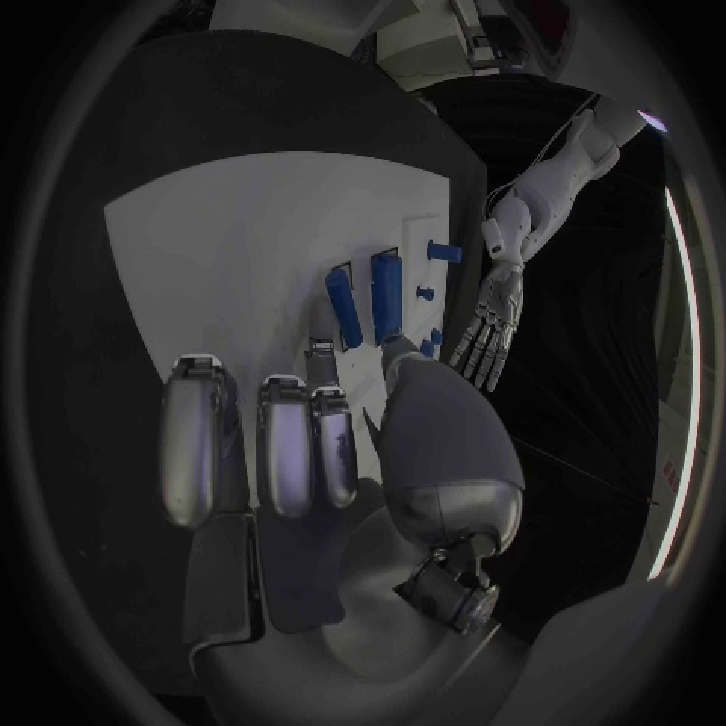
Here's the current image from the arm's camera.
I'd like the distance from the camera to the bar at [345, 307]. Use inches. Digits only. 5.4
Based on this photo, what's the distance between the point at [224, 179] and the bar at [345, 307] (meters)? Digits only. 0.100
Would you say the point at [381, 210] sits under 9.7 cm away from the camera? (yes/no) no
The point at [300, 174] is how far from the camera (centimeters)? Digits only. 11.0
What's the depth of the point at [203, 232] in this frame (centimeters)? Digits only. 8.0
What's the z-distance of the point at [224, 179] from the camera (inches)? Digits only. 3.1
